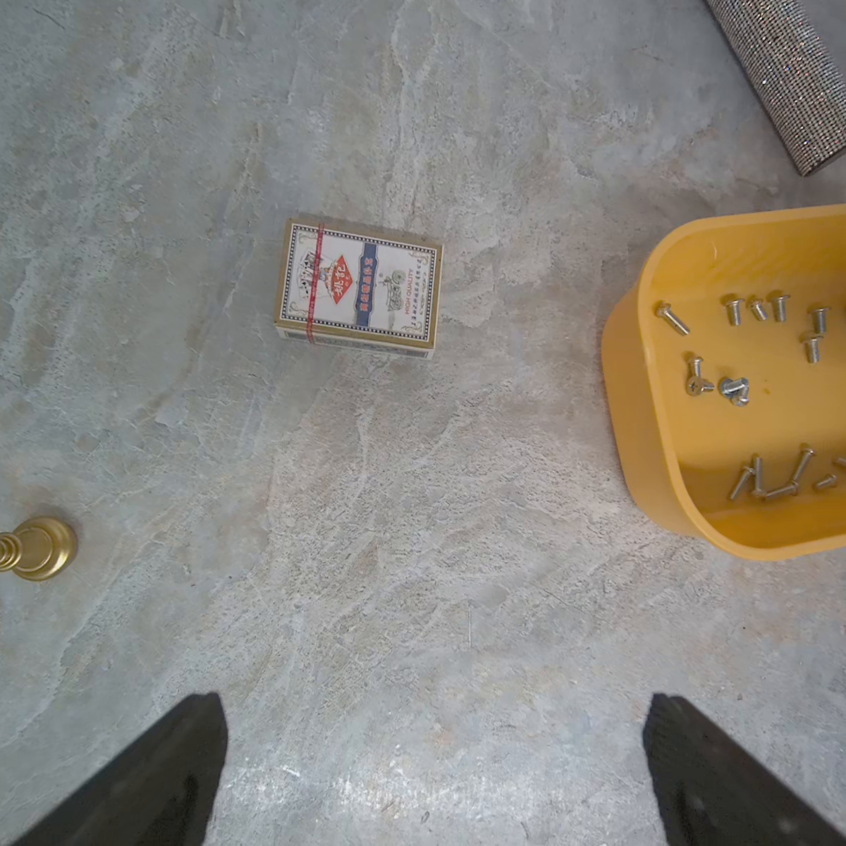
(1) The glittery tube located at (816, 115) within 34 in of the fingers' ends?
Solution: Yes
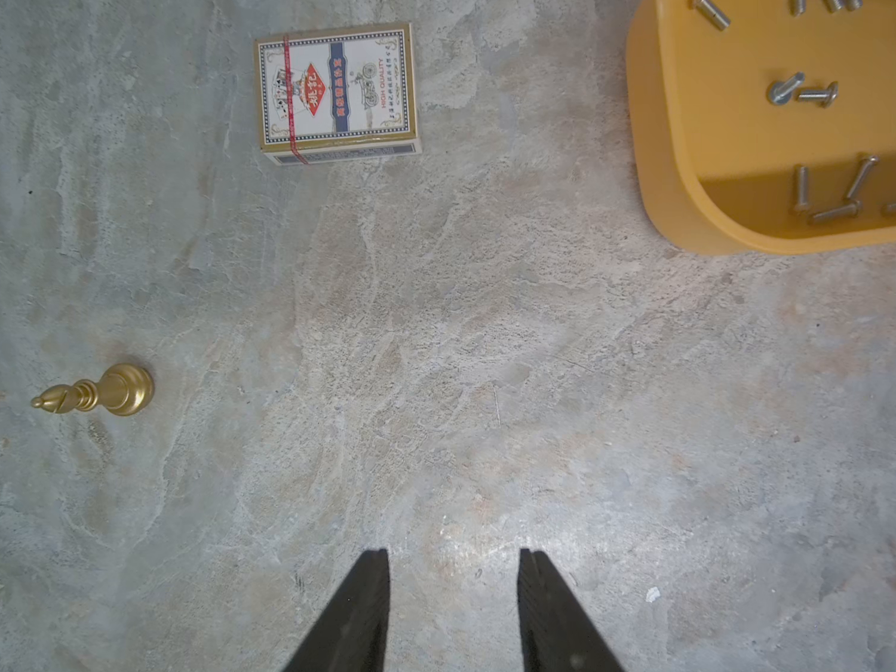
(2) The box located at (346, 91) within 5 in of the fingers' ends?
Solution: No
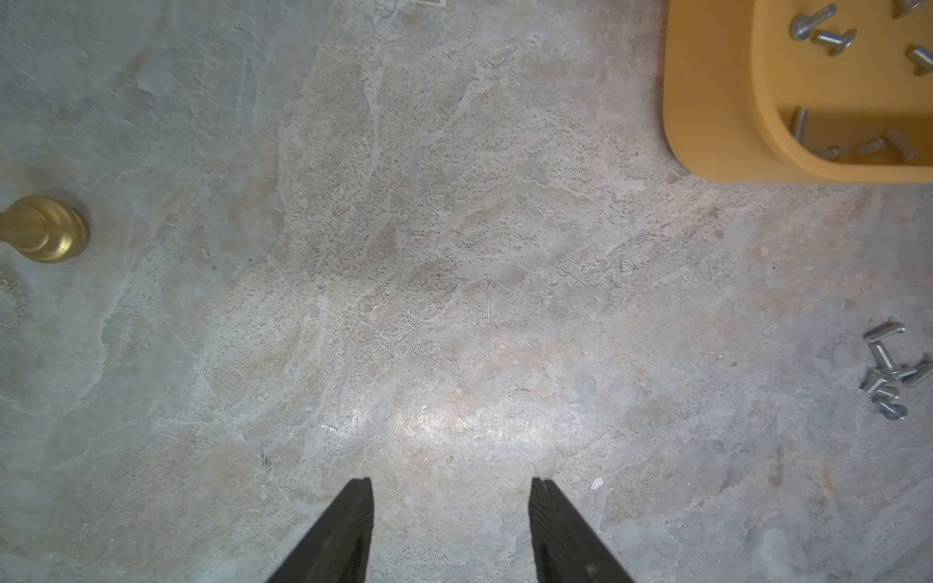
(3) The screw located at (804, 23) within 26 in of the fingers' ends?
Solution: Yes
